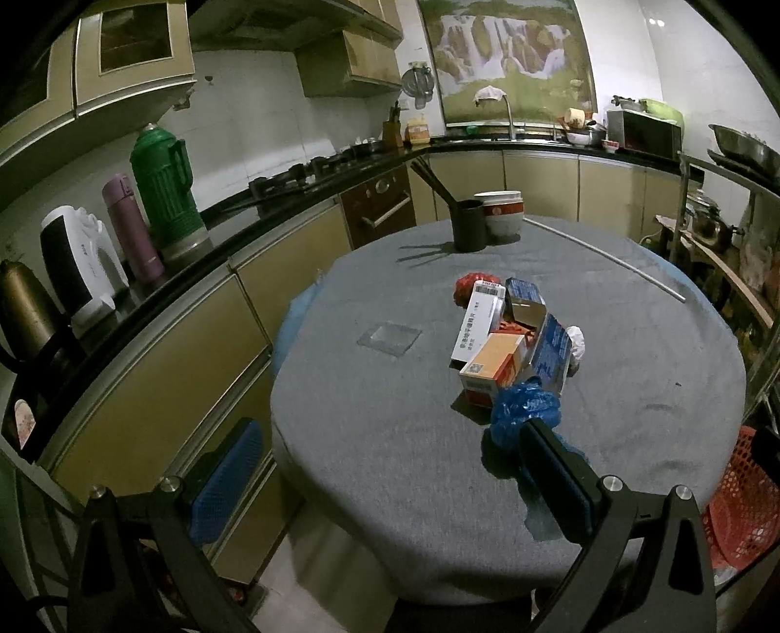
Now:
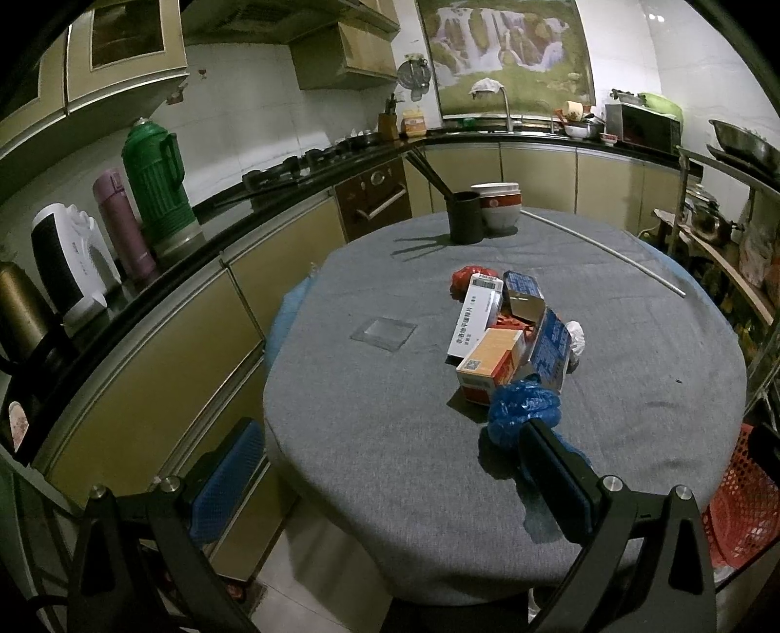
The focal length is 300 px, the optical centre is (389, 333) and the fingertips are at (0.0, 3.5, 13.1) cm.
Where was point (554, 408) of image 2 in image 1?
[554, 409]
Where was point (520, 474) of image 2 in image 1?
[522, 475]
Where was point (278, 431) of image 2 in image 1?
[285, 434]
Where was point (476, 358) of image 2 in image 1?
[479, 361]
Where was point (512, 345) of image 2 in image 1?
[513, 350]
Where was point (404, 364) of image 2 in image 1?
[409, 369]
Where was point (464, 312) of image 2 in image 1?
[468, 318]
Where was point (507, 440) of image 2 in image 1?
[509, 440]
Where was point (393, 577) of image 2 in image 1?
[397, 577]
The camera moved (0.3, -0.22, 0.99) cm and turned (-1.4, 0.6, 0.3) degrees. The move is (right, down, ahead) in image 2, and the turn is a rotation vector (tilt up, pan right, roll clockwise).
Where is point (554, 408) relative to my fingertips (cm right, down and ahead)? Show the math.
Same point in image 1: (554, 409)
Lens distortion: too large to triangulate
Depth by eye ≈ 22.7 cm
Right of the camera ≈ 14.3 cm
Down from the camera ≈ 6.5 cm
Offset = (right, down, depth) - fingertips = (14.3, 6.5, 22.7) - (0.0, 3.5, 13.1) = (14.3, 3.0, 9.6) cm
Is that point where the fingertips would close? no
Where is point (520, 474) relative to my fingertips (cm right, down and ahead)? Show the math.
Same point in image 1: (522, 475)
Lens distortion: too large to triangulate
Depth by eye ≈ 23.7 cm
Right of the camera ≈ 12.2 cm
Down from the camera ≈ 13.1 cm
Offset = (right, down, depth) - fingertips = (12.2, 13.1, 23.7) - (0.0, 3.5, 13.1) = (12.2, 9.6, 10.6) cm
Is that point where the fingertips would close? no
